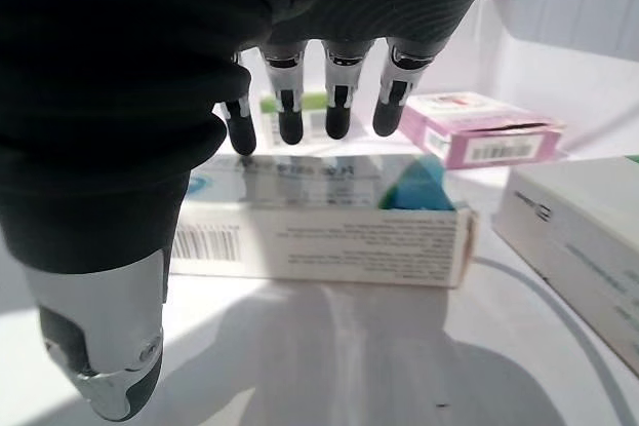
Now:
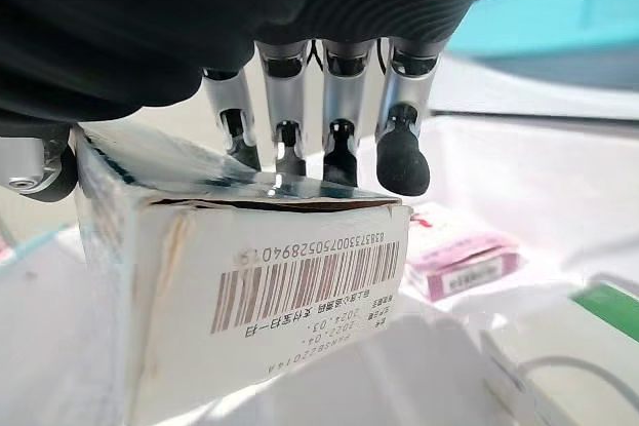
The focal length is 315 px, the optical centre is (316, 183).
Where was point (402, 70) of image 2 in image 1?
on the gripper
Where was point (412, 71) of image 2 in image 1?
on the gripper
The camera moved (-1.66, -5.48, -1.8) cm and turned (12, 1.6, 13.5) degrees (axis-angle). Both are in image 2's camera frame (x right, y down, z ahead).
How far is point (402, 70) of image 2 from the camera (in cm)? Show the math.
In image 1: it moves with the camera, so can't triangulate
Depth ~ 11.2 cm
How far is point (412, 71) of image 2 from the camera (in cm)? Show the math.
In image 1: it moves with the camera, so can't triangulate
Depth ~ 11.2 cm
